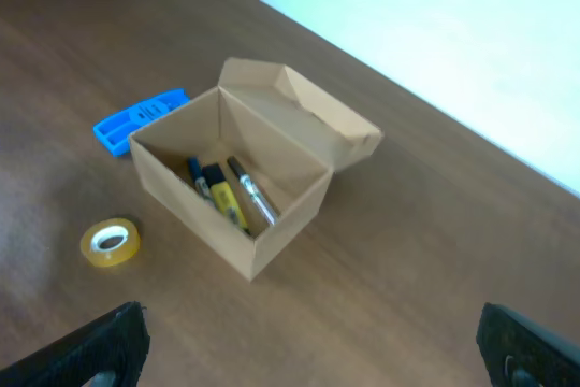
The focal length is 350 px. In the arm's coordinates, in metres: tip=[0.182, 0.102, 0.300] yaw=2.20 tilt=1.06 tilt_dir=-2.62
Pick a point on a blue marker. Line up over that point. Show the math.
Blue marker: pixel (193, 165)
Spot straight below the gripper: below the picture
Error right in the picture ~ -0.116 m
Error up in the picture ~ 0.282 m
Picture right, in the arm's axes = (cos(yaw), sin(yaw)) = (cos(2.20), sin(2.20)) = (-0.589, 0.808)
Picture up, in the arm's axes = (-sin(yaw), cos(yaw)) = (-0.808, -0.589)
Move = error right * picture right + error up * picture up = -0.116 * (-0.589, 0.808) + 0.282 * (-0.808, -0.589) = (-0.160, -0.260) m
Goal = tip + move = (0.182, 0.102) + (-0.160, -0.260) = (0.022, -0.158) m
Length of the move = sqrt((-0.160)**2 + (-0.260)**2) = 0.305 m
Lined up before moving (within 0.02 m)? 0.305 >= 0.02, so no
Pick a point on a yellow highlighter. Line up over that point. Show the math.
Yellow highlighter: pixel (222, 194)
Spot straight below the gripper: below the picture
Error right in the picture ~ -0.070 m
Error up in the picture ~ 0.237 m
Picture right, in the arm's axes = (cos(yaw), sin(yaw)) = (cos(2.20), sin(2.20)) = (-0.589, 0.808)
Picture up, in the arm's axes = (-sin(yaw), cos(yaw)) = (-0.808, -0.589)
Move = error right * picture right + error up * picture up = -0.070 * (-0.589, 0.808) + 0.237 * (-0.808, -0.589) = (-0.150, -0.196) m
Goal = tip + move = (0.182, 0.102) + (-0.150, -0.196) = (0.032, -0.094) m
Length of the move = sqrt((-0.150)**2 + (-0.196)**2) = 0.247 m
Lined up before moving (within 0.02 m)? 0.247 >= 0.02, so no
